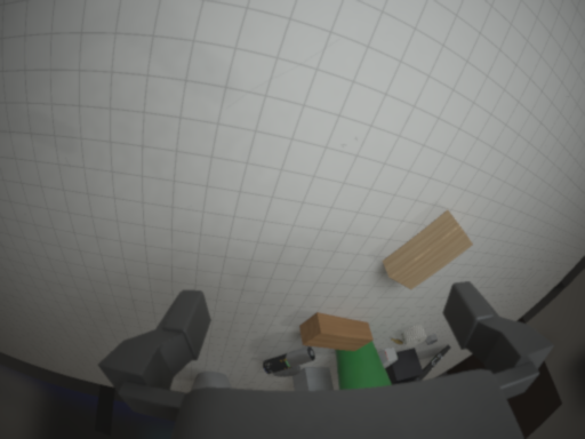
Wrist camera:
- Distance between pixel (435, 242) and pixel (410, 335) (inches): 8.3
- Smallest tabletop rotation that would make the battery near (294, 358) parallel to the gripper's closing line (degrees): 29
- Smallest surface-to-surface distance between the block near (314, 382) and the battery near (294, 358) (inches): 2.4
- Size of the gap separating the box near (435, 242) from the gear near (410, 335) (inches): 5.9
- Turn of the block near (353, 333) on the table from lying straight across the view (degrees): 34
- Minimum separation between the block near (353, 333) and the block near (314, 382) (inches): 4.7
